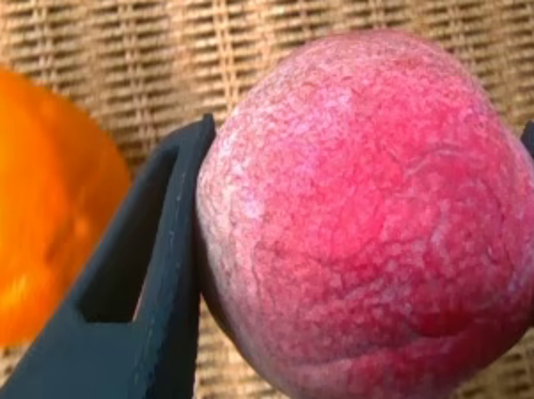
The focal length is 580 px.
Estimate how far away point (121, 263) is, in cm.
9.8
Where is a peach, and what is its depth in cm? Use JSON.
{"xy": [375, 203], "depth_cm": 8.6}
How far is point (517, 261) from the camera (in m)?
0.093
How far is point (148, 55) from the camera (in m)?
0.195
